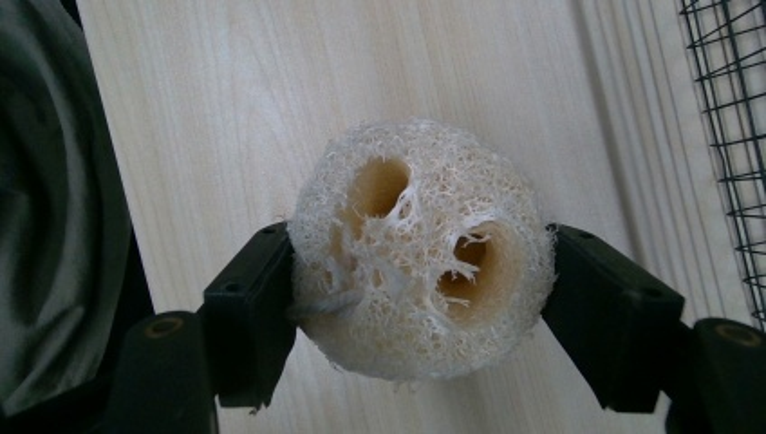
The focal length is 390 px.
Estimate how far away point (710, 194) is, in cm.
15.3
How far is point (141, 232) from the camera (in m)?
0.179
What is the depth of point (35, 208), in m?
0.235
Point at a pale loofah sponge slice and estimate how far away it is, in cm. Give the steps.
Pixel: (421, 239)
Opposite edges: (418, 120), (424, 376)
Size in pixels = √((424 − 418)² + (376 − 120)²) = 256 px
True size ≈ 5.0 cm
Distance from the camera = focal length × true size / size in pixels = 390 × 5.0 / 256 = 7.6 cm
